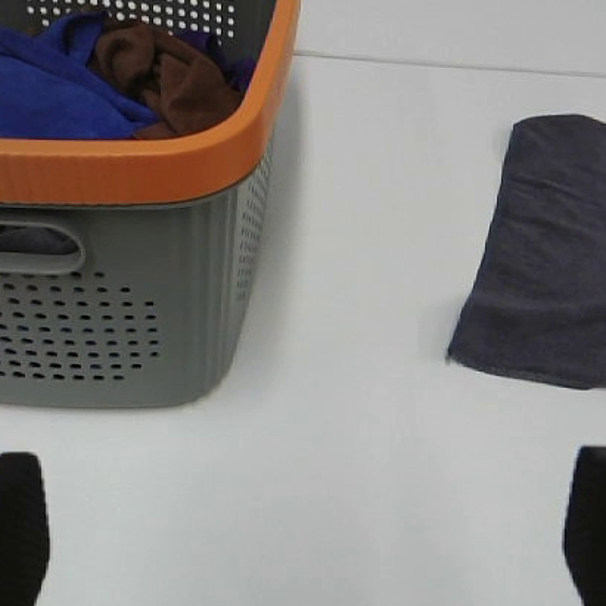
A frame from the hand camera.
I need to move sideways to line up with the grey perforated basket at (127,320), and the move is 8.4 centimetres left.
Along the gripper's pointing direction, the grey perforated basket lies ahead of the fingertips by 23.0 centimetres.
